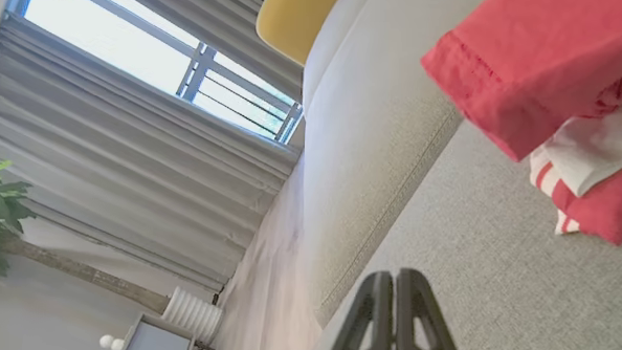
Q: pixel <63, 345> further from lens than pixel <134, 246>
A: No
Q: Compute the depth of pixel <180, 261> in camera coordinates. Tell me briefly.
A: The camera is 4.19 metres from pixel <180, 261>.
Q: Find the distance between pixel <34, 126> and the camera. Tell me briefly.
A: The depth is 3.93 metres.
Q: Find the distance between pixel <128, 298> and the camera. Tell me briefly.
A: About 3.65 metres from the camera.
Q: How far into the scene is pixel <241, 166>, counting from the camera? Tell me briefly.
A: Estimated at 3.99 metres.
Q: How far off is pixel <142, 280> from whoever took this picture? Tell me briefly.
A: Its depth is about 3.78 metres.
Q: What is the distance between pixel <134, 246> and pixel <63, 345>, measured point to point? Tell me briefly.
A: Roughly 1.12 metres in a straight line.
